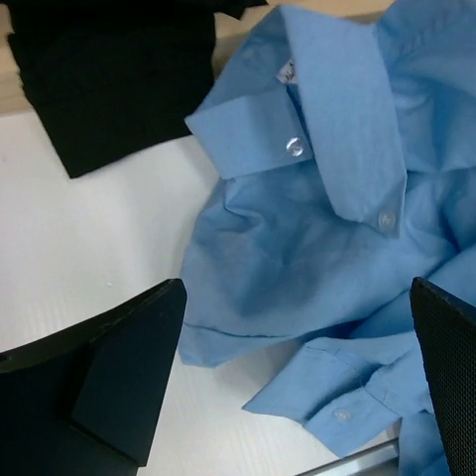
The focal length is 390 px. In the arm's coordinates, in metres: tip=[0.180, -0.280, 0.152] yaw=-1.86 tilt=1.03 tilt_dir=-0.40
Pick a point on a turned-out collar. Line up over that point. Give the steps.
Turned-out collar: at (350, 128)
Where the gripper would land: (272, 291)
Offset right in the picture: about 0.035 m
Offset up in the picture: about 0.082 m
Picture right, in the arm's axes = (cos(yaw), sin(yaw)) = (cos(-1.86), sin(-1.86)) = (-0.285, -0.958)
Picture up, in the arm's axes = (-sin(yaw), cos(yaw)) = (0.958, -0.285)
Move = offset right * picture right + offset up * picture up = 0.035 * (-0.285, -0.958) + 0.082 * (0.958, -0.285) = (0.069, -0.057) m
Target = tip + move = (0.180, -0.280) + (0.069, -0.057) = (0.249, -0.337) m
Distance to move = sqrt(0.069^2 + (-0.057)^2) = 0.089 m
Lined up already (within 0.02 m)? 0.089 >= 0.02, so no
